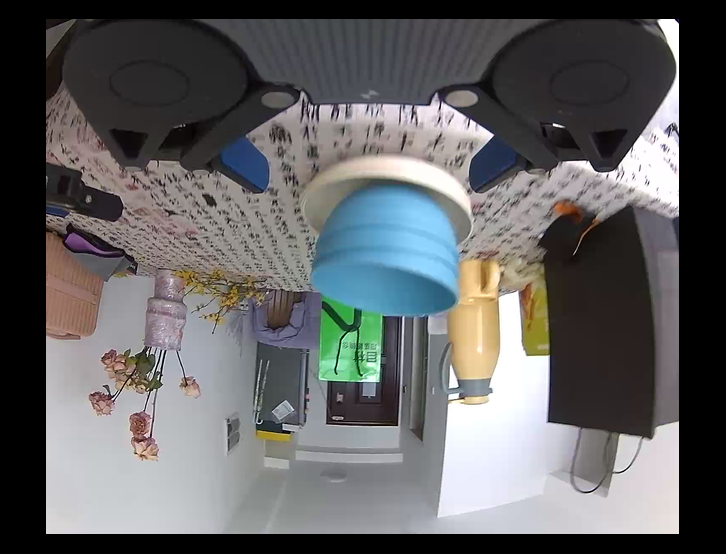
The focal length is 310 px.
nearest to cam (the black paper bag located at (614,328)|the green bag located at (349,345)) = the black paper bag
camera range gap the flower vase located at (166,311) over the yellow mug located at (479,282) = 0.20 metres
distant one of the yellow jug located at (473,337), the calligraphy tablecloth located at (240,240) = the yellow jug
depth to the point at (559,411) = 0.45 metres
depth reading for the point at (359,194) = 0.29 metres
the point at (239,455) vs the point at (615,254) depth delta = 2.13 metres
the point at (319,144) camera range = 0.28 metres
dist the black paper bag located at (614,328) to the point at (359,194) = 0.41 metres
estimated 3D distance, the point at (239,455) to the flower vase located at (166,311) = 2.40 metres
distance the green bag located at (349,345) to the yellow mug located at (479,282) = 0.42 metres
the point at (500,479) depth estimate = 2.66 metres
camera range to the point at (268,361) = 3.29 metres
